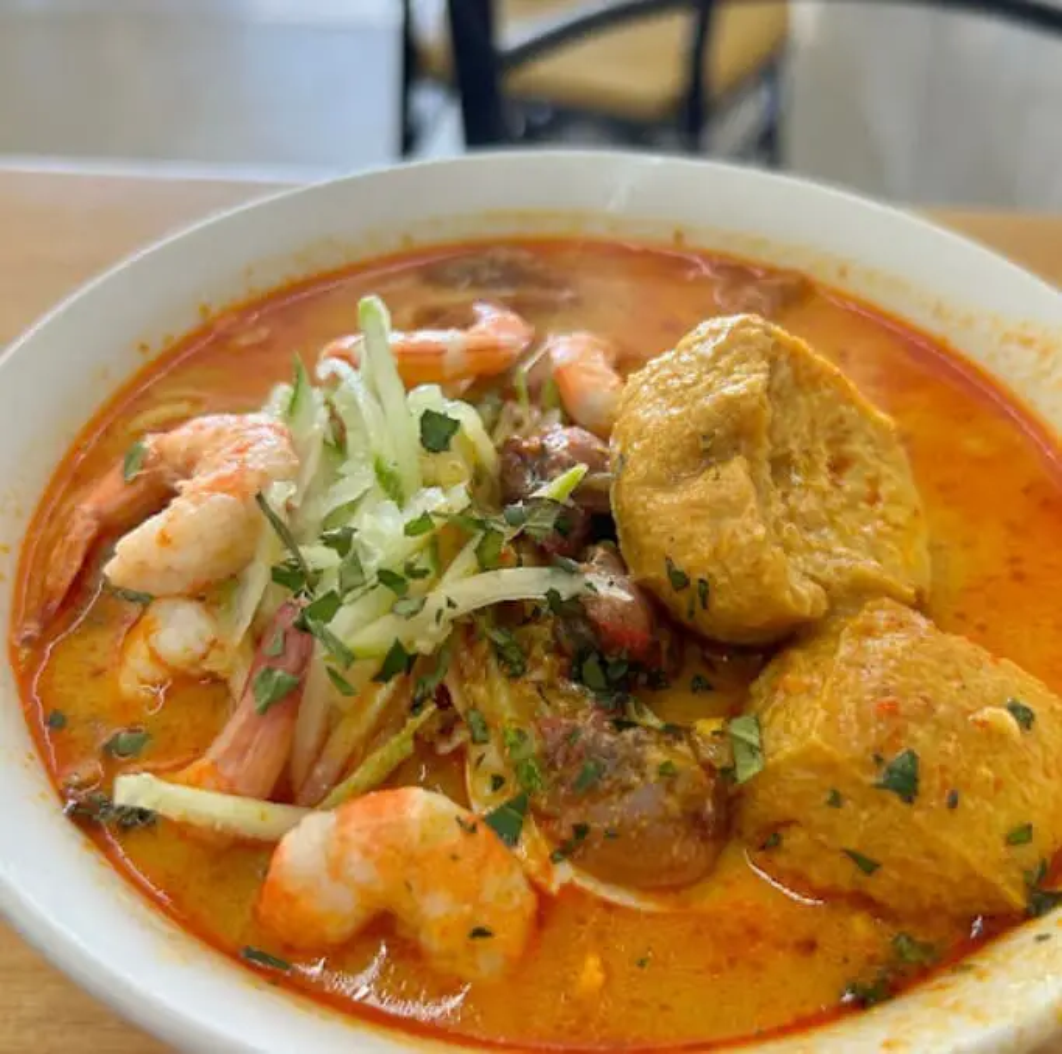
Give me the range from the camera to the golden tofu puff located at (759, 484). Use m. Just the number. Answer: 0.313
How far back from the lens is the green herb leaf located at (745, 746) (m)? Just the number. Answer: 0.298
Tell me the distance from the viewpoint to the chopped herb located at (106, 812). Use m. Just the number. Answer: 0.299
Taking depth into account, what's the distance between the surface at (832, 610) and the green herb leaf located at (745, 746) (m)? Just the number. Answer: 0.028
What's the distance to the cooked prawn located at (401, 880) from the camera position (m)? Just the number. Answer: 0.278
